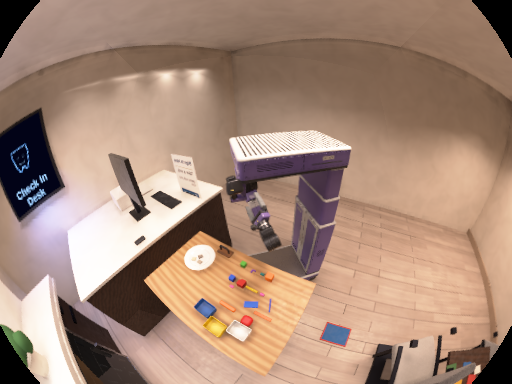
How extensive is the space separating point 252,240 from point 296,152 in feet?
6.053

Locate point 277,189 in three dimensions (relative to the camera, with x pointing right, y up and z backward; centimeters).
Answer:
(45.5, 5.3, -366.3)

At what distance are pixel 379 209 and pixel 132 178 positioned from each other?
150.61 inches

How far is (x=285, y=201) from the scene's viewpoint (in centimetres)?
327.9

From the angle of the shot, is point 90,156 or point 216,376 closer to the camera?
point 216,376

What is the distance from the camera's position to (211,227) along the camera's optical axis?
75.21 inches

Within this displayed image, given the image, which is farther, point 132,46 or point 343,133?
point 343,133

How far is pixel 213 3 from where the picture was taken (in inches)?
36.36

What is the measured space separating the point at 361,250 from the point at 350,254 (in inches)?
8.22

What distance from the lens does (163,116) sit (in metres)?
2.236

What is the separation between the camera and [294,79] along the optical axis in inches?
103.63

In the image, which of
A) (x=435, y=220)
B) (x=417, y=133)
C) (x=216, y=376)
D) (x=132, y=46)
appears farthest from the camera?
(x=435, y=220)

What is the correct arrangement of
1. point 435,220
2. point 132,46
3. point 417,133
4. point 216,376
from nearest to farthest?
1. point 216,376
2. point 132,46
3. point 417,133
4. point 435,220

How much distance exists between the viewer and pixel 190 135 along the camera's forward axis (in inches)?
110.33

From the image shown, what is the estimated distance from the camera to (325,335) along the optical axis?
48.45 inches

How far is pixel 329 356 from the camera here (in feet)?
3.375

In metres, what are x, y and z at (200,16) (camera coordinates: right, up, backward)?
(-0.616, 1.948, -1.149)

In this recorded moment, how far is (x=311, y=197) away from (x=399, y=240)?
84.98 inches

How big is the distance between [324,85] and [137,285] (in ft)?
12.106

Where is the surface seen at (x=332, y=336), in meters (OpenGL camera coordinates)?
(0.772, -1.457, -1.204)

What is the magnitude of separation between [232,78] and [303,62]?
159.7 centimetres

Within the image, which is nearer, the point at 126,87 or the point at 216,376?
the point at 216,376

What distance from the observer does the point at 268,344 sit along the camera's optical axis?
706 millimetres
